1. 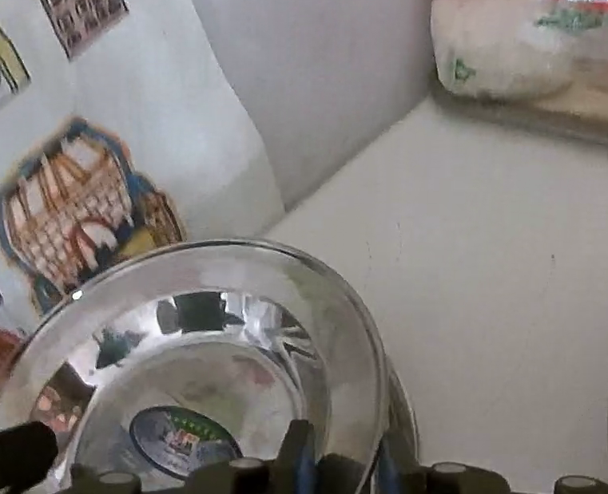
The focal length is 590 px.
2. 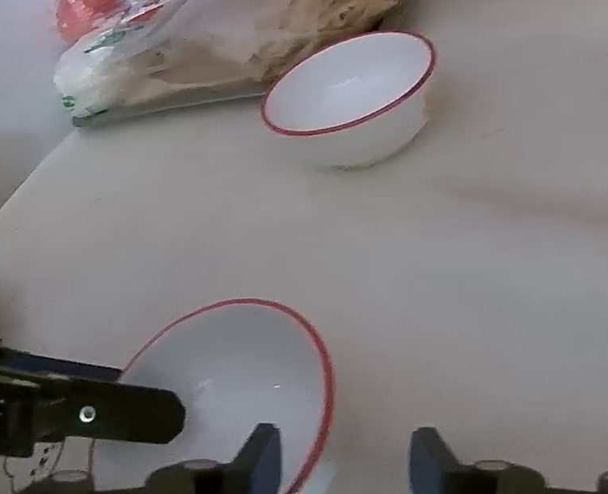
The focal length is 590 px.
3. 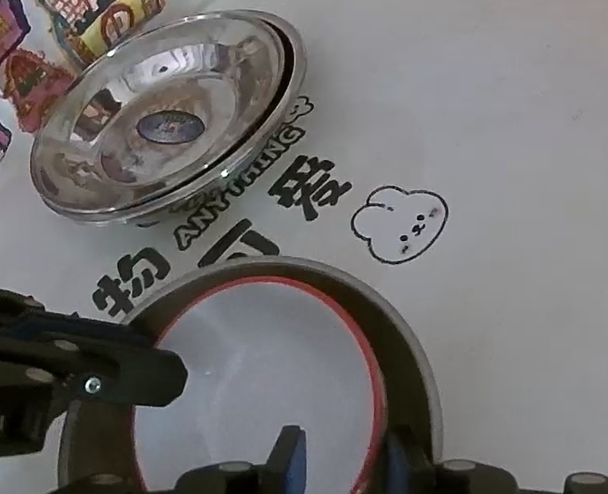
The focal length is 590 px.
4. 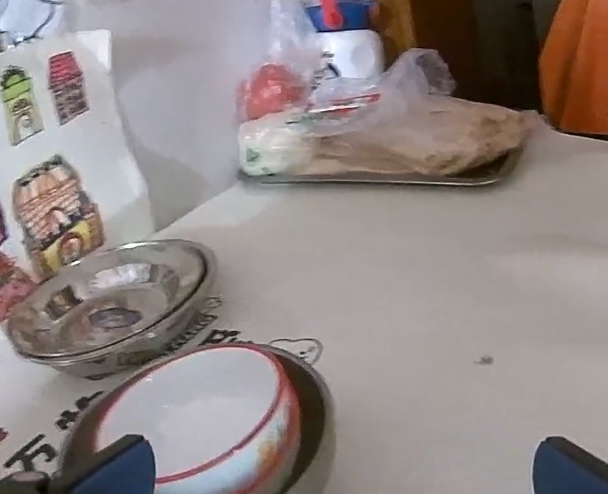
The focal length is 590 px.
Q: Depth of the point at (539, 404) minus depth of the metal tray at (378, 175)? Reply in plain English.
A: Approximately -297 millimetres.
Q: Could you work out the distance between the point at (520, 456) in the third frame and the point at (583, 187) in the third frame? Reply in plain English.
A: approx 121 millimetres
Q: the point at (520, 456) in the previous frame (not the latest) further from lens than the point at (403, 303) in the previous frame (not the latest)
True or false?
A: false
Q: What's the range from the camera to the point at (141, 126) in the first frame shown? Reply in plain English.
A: Roughly 270 millimetres from the viewpoint.
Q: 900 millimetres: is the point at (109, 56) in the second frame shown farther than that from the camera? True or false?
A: false
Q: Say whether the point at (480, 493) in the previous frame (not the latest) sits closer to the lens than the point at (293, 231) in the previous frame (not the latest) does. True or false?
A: true
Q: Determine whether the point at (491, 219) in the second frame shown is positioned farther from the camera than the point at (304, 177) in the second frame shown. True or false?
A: false
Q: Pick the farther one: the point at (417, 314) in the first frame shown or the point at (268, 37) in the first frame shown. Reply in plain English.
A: The point at (268, 37) in the first frame shown, by depth.
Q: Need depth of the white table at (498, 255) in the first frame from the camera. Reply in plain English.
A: 269 millimetres from the camera.
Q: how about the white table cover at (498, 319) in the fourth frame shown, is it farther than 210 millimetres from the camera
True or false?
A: true
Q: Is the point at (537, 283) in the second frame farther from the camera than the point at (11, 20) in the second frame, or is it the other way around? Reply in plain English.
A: I think the point at (11, 20) in the second frame.
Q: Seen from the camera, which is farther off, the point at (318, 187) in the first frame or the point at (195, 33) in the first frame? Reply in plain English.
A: The more distant is the point at (318, 187) in the first frame.
